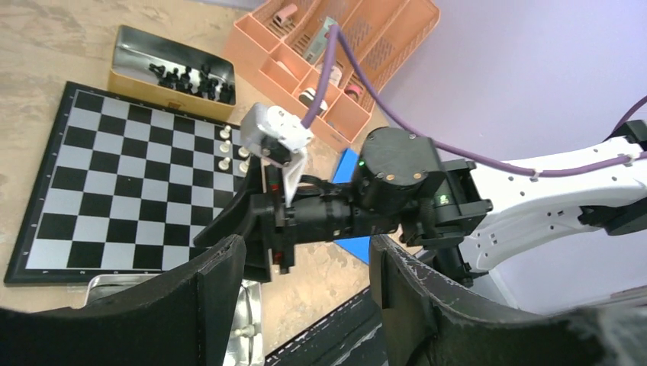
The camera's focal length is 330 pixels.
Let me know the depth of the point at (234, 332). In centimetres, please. 42.7 cm
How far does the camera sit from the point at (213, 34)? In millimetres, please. 695 mm
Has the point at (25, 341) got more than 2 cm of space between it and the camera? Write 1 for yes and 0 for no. 1
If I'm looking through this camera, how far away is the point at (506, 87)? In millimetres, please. 748 mm
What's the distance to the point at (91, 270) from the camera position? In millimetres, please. 367 mm
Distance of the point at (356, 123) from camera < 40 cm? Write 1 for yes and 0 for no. 0
